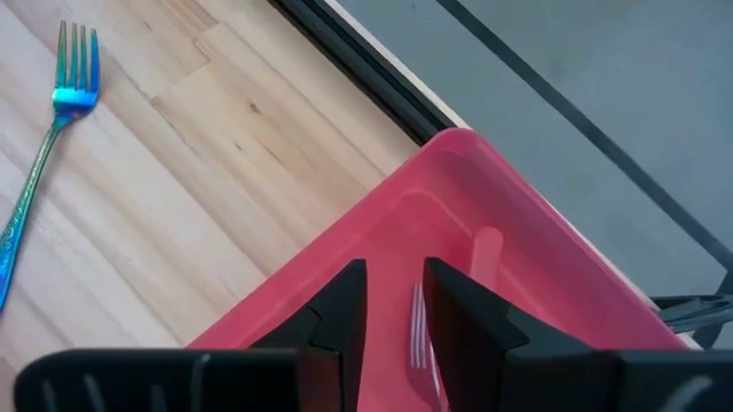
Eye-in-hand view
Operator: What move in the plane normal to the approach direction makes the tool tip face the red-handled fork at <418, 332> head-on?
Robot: right 0.022m, then down 0.091m
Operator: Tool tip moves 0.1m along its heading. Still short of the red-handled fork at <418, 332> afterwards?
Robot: no
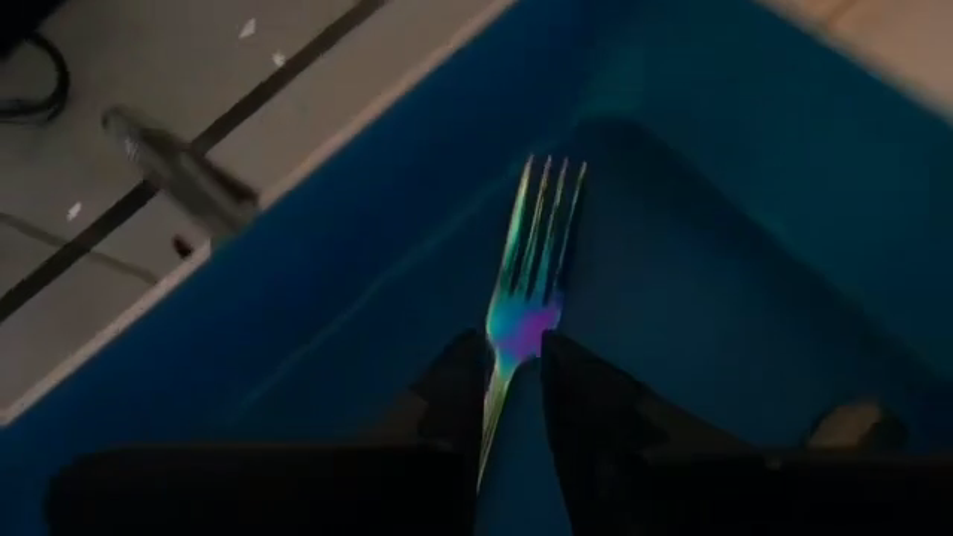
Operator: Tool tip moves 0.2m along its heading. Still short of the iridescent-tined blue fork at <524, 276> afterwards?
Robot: no
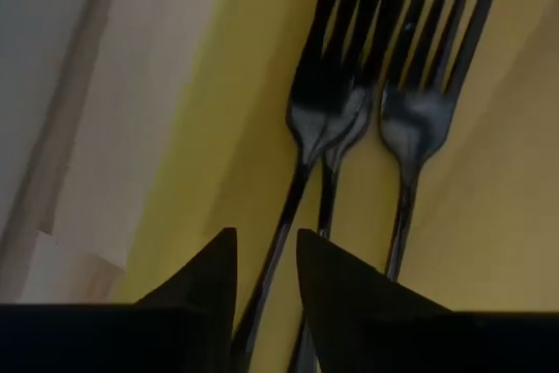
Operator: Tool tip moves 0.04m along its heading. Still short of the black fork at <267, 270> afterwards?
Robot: no
